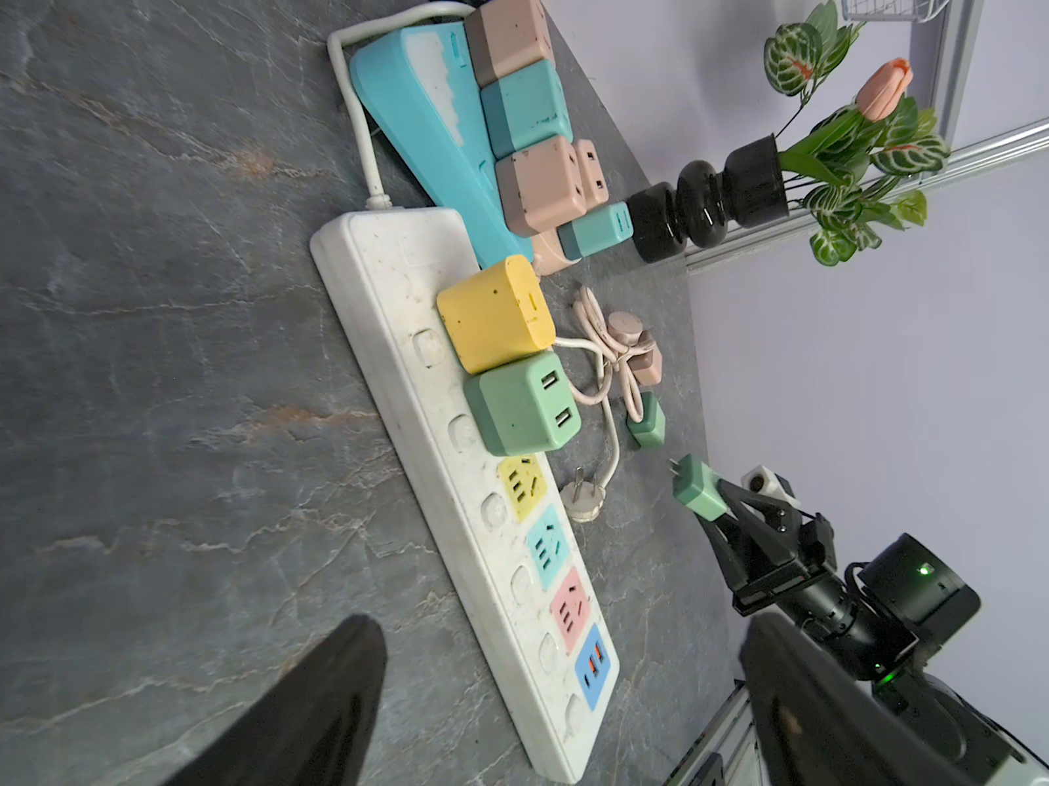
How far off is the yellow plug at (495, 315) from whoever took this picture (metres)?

Roughly 0.199m from the viewpoint.

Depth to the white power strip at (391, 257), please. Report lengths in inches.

The white power strip at (391, 257) sits about 7.7in away.

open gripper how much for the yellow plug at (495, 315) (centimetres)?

About 4.8cm across.

